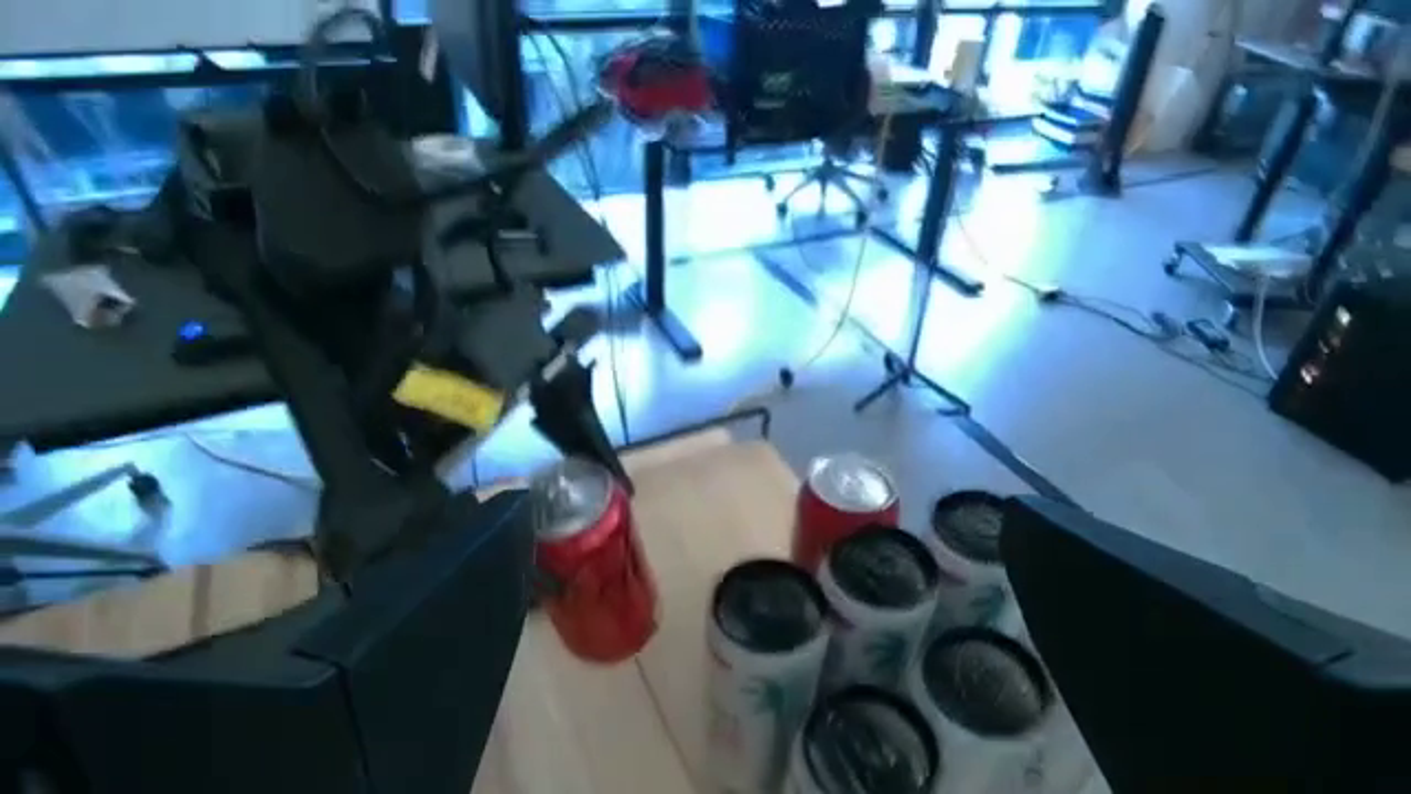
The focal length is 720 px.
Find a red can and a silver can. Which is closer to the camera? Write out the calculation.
Red can: at (849, 503), depth ≈ 43.0 cm
Silver can: at (865, 748), depth ≈ 27.4 cm
Depths: 27.4 < 43.0
Closer: silver can
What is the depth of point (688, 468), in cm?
63.4
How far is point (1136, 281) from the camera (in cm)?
332.4
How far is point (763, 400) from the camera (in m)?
2.433
